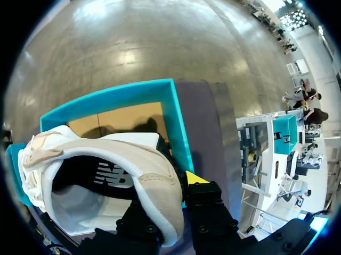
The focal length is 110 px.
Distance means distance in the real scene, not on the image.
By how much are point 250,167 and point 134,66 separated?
176.1cm

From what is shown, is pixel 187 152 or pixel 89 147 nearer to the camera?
pixel 89 147

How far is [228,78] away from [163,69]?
39.91 inches

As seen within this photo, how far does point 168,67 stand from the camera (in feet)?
3.910

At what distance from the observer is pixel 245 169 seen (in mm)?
1030

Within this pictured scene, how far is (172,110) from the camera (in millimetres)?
248

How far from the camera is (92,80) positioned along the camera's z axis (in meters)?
0.900

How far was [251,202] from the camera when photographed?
164.3cm

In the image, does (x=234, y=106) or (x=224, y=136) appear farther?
(x=234, y=106)

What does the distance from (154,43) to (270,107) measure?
8.809ft

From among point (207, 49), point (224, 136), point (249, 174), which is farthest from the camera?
point (207, 49)

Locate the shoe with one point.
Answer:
(107, 159)

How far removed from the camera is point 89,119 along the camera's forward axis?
0.273 metres

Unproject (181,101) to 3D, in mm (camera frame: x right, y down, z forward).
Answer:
(12, -102, 379)

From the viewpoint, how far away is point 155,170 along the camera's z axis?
74 mm

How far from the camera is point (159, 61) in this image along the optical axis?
115.9cm

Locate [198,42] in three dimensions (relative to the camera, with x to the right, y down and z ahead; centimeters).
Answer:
(32.7, -141.0, 136.7)

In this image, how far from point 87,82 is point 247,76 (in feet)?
8.434
